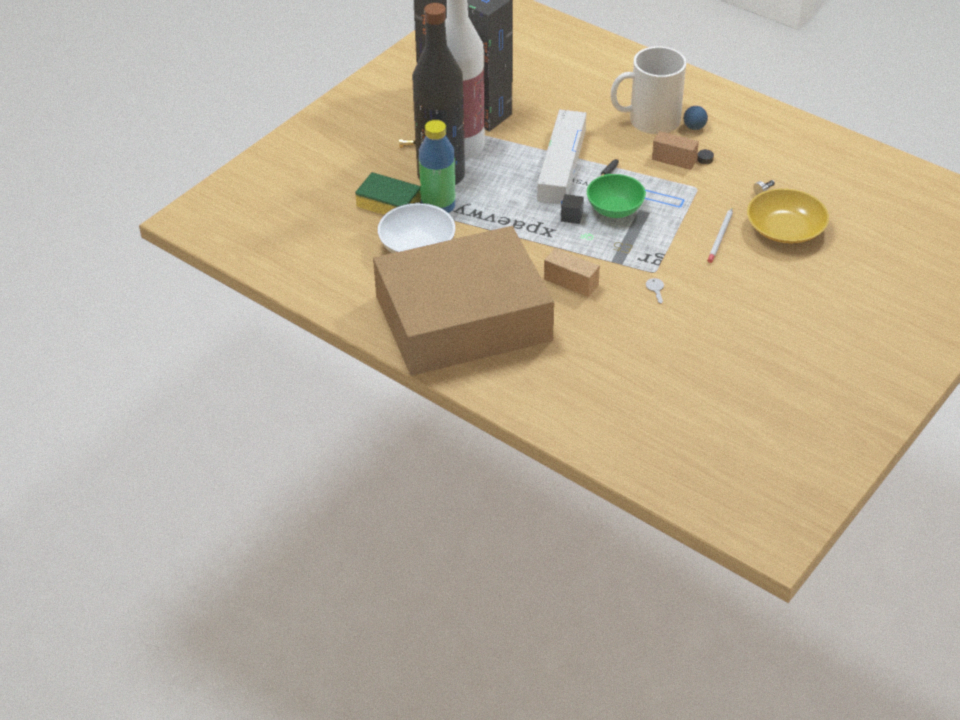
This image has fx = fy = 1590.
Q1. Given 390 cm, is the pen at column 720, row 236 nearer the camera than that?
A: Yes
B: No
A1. A

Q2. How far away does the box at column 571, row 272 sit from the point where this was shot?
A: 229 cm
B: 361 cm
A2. A

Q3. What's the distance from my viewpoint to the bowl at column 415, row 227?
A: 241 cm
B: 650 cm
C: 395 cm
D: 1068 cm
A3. A

